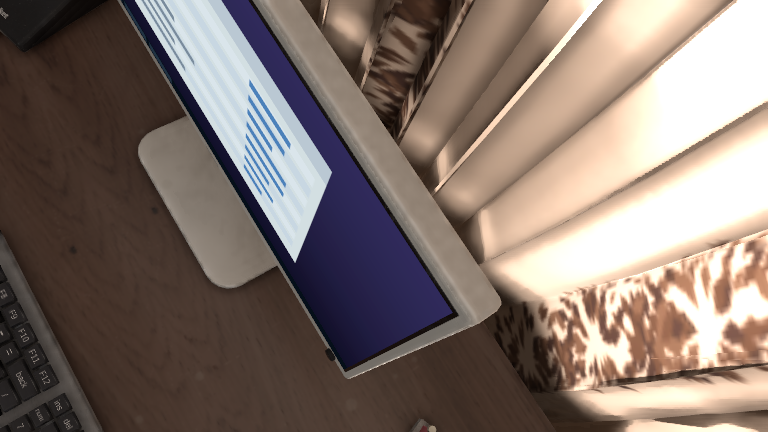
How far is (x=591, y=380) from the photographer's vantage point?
2.248ft

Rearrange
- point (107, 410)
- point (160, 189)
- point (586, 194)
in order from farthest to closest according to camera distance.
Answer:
1. point (160, 189)
2. point (107, 410)
3. point (586, 194)

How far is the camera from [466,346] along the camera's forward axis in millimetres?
701

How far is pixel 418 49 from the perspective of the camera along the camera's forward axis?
71.8 cm

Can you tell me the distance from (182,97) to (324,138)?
326 millimetres

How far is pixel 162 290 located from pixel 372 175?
0.457 m

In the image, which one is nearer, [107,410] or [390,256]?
[390,256]

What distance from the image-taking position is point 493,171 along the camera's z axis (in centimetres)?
69.4

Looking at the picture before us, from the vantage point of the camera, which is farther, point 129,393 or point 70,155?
point 70,155

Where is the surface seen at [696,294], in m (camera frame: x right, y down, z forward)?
(0.288, 0.072, 0.516)

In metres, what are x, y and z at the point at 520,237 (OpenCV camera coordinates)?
(0.164, 0.026, 0.671)

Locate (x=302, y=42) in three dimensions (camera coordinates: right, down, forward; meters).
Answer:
(-0.043, -0.092, 0.297)

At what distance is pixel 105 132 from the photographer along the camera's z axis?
0.696 m

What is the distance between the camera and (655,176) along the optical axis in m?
0.447

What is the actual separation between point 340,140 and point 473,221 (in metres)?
0.554

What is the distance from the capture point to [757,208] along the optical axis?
42.6cm

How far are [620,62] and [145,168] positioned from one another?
53.8 centimetres

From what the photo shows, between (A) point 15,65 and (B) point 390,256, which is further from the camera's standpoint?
(A) point 15,65

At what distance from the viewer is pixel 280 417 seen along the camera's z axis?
63.2 cm

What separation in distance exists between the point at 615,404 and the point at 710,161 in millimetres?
412

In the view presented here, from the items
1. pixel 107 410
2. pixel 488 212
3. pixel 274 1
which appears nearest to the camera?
pixel 274 1

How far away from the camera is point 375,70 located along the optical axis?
2.612 feet

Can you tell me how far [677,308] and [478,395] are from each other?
257mm
